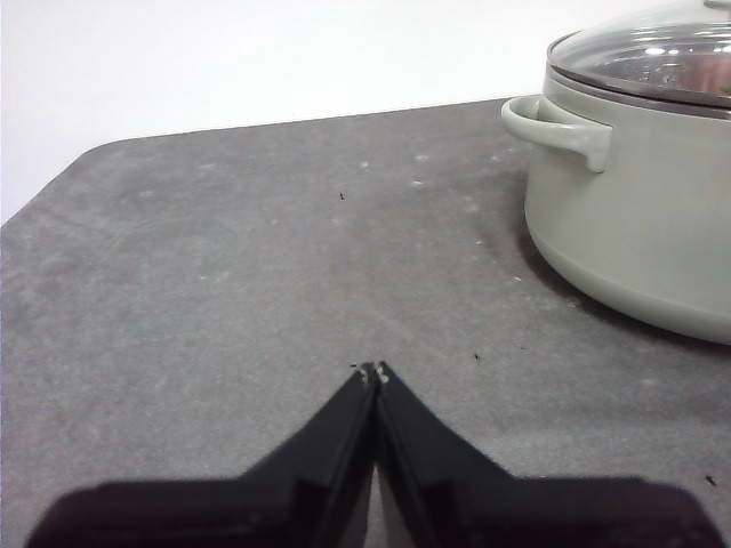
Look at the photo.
Prompt: the camera and the spot at column 96, row 424 more than 60 cm apart? Format: JSON
Response: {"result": false}

Prompt: Identify whichever of the spot at column 337, row 238 and the spot at column 593, row 133 lies farther from the camera. Format: JSON
Response: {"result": "spot at column 337, row 238"}

Prompt: The spot at column 441, row 91 — depth in centimeters? Format: JSON
Response: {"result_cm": 76.0}

